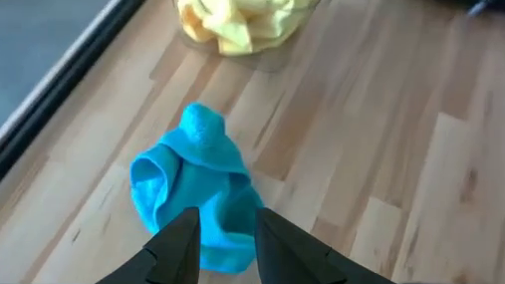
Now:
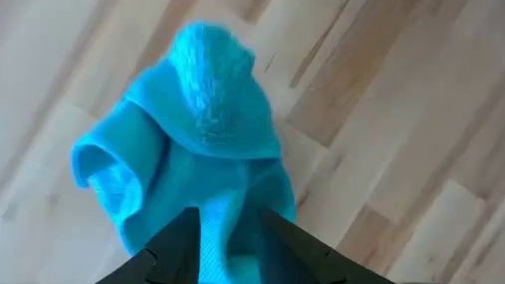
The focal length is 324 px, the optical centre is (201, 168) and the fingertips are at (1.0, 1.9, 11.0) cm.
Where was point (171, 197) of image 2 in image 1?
[184, 193]
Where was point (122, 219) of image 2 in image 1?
[156, 207]
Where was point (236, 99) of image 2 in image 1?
[216, 140]
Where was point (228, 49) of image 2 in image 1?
[209, 113]
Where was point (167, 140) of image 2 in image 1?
[181, 160]
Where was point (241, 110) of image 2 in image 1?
[220, 147]
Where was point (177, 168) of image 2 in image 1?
[187, 175]
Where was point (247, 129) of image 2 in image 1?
[225, 155]
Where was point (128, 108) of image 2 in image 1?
[159, 145]
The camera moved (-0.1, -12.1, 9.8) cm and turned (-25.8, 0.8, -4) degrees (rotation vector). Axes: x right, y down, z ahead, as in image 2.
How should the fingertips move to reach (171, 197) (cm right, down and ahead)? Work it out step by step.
Same point in image 1: (184, 193)
Lens distortion: small
With the camera's turn undone = (184, 193) rotated by (25.8, -0.8, 4) degrees = (182, 40)
Disparity in y = 40 - 197 = -157 px
Pixels from centre = 40 - 168 = -128 px
Depth = (focal length * move down - pixels from centre * move ahead) / disparity = (324 * (-12.1) - (-128) * 9.8) / (-157) = (-3920.4 - (-1254.4)) / (-157) = -2666 / (-157) = 17.0 cm
Right of the camera = (x - centre x) * depth / focal length = (171 - 201) * 17.0 / 324 = -1.6 cm
Down from the camera = (y - centre y) * depth / focal length = (197 - 168) * 17.0 / 324 = 1.5 cm
From the fingertips = (right, down, depth) - fingertips = (-1.6, 1.5, 17.0) - (1.0, 1.9, 11.0) = (-2.6, -0.4, 6.0) cm
Is that point where the fingertips would close? no
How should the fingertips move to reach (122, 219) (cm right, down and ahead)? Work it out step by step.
Same point in image 1: (156, 207)
Lens distortion: small
With the camera's turn undone = (156, 207) rotated by (25.8, -0.8, 4) degrees = (151, 53)
Disparity in y = 53 - 219 = -166 px
Pixels from centre = 53 - 168 = -115 px
Depth = (focal length * move down - pixels from centre * move ahead) / disparity = (324 * (-12.1) - (-115) * 9.8) / (-166) = (-3920.4 - (-1127)) / (-166) = -2793.4 / (-166) = 16.8 cm
Right of the camera = (x - centre x) * depth / focal length = (122 - 201) * 16.8 / 324 = -4.1 cm
Down from the camera = (y - centre y) * depth / focal length = (219 - 168) * 16.8 / 324 = 2.6 cm
From the fingertips = (right, down, depth) - fingertips = (-4.1, 2.6, 16.8) - (1.0, 1.9, 11.0) = (-5.1, 0.7, 5.8) cm
Is that point where the fingertips would close? no
